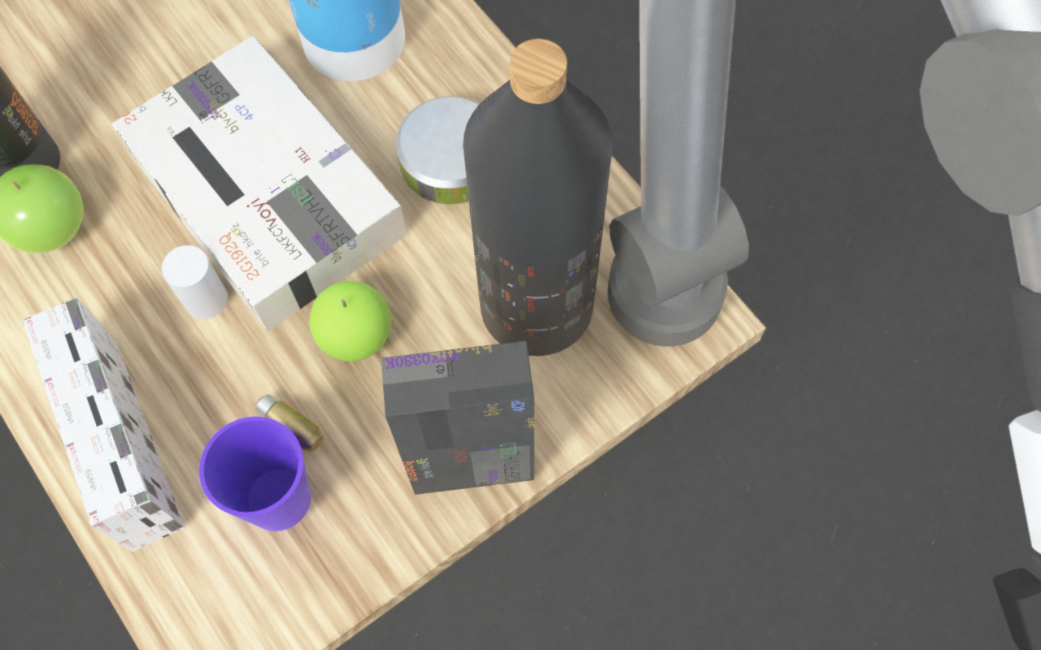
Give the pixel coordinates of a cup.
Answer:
[256, 473]

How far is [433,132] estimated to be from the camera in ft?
2.988

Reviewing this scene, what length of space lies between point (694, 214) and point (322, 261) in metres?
0.284

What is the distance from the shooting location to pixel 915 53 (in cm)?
194.6

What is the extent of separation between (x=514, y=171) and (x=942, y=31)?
5.112ft

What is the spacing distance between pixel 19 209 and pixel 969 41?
70.2 cm

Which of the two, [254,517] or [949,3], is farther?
[254,517]

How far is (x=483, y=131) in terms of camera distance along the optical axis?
0.653m

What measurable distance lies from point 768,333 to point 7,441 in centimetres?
114.4

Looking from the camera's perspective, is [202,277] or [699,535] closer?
[202,277]

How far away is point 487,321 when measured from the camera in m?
0.863

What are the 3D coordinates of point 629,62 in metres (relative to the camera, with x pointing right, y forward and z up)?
(0.183, 1.945, 0.444)

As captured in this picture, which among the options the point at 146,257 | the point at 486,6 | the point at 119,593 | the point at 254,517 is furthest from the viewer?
the point at 486,6

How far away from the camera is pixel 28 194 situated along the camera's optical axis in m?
0.862

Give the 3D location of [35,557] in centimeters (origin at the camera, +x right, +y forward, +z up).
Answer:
(-68.6, 162.8, -32.9)

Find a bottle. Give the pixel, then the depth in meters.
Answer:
[537,201], 0.657 meters

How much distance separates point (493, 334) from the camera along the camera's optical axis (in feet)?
2.865

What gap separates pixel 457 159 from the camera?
2.956 feet

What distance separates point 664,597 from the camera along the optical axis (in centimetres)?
159.7
